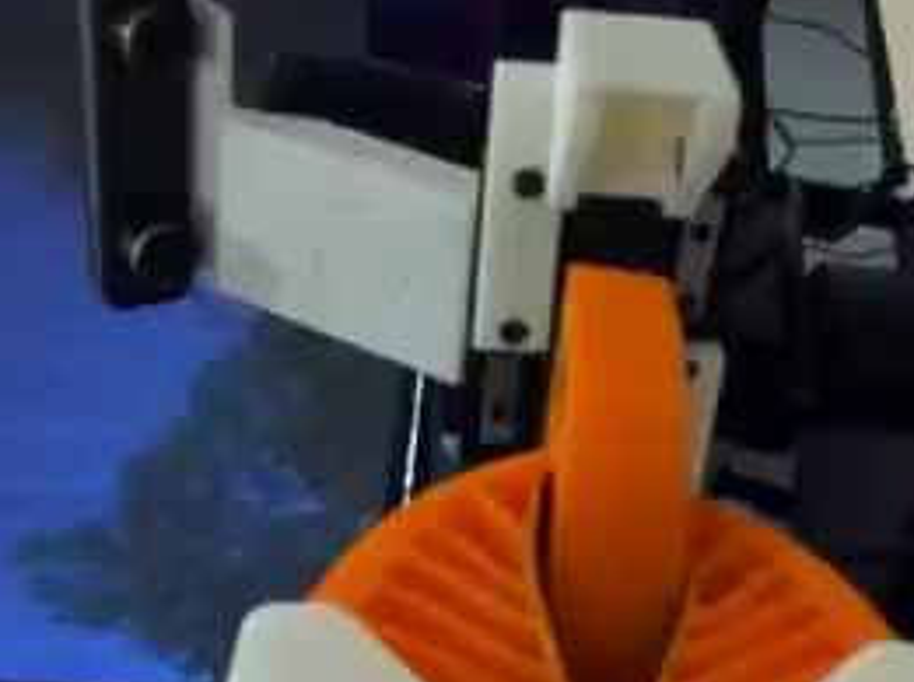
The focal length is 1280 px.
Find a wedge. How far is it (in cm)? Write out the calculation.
Pixel: (621, 449)
Edges: (544, 521), (691, 521)
Span in pixels = 691 - 544 = 147 px
Physical span ≈ 2.0 cm
Depth = focal length * physical span / span in pixels = 1280 * 2.0 / 147 = 17.4 cm
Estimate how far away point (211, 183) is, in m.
0.371
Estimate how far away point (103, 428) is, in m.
2.508
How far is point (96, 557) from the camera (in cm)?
236.9
